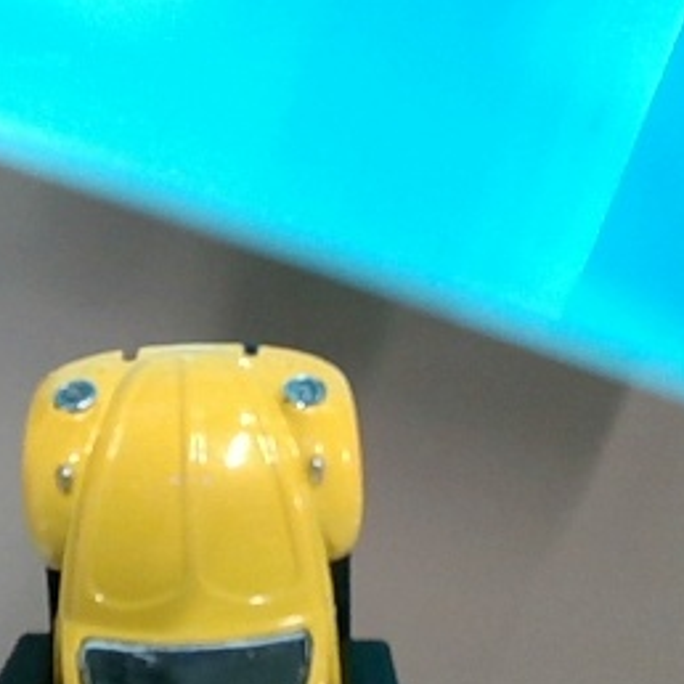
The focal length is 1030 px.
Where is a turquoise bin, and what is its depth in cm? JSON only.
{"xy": [526, 6], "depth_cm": 32.4}
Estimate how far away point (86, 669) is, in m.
0.131
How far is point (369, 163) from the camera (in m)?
0.322
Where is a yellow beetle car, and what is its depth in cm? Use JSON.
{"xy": [192, 470], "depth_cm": 13.5}
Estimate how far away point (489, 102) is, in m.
0.327
